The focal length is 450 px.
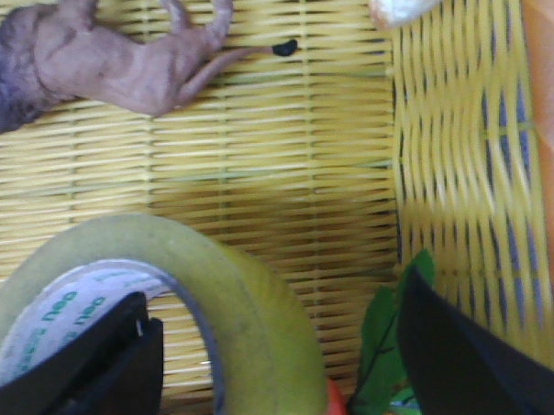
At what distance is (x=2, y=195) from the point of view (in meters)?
0.198

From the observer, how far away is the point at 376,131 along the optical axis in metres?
0.204

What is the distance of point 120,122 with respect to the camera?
20.3cm

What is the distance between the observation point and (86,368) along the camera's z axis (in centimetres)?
7.9

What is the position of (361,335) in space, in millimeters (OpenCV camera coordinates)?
(34, 51, 182)

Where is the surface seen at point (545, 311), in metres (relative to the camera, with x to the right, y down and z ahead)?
(0.079, 0.031, 0.137)

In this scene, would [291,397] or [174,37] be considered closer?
[291,397]

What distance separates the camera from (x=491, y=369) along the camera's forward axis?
76 millimetres

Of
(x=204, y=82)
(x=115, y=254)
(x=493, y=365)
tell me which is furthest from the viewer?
(x=204, y=82)

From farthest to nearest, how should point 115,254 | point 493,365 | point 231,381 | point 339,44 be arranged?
point 339,44, point 115,254, point 231,381, point 493,365

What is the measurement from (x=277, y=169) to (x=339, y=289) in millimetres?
60

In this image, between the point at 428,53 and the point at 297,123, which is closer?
the point at 428,53

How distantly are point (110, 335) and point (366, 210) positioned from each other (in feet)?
0.442

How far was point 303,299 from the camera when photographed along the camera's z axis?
19.6 cm

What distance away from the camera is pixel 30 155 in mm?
200

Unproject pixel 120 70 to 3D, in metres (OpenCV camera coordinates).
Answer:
(-0.063, -0.055, 0.180)

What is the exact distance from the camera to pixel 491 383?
0.240ft

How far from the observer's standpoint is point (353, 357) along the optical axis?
0.637 ft

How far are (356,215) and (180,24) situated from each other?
0.373 ft

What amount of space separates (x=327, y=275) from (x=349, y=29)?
0.112m

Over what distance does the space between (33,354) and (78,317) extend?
1.7 cm

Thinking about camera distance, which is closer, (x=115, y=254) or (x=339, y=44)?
(x=115, y=254)

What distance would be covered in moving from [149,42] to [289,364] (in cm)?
13.4
